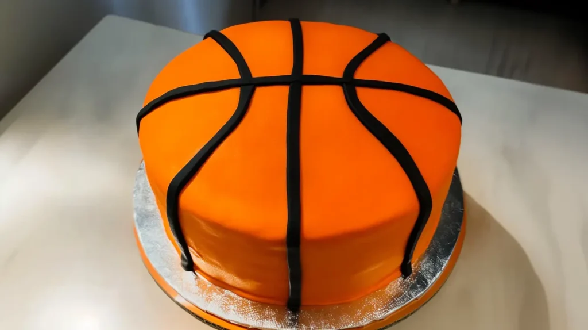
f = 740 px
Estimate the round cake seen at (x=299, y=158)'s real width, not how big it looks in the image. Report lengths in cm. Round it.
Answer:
Roughly 22cm.
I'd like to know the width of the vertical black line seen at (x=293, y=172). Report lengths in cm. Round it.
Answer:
Roughly 1cm.
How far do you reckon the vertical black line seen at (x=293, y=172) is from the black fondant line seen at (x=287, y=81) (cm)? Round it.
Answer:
Roughly 8cm.
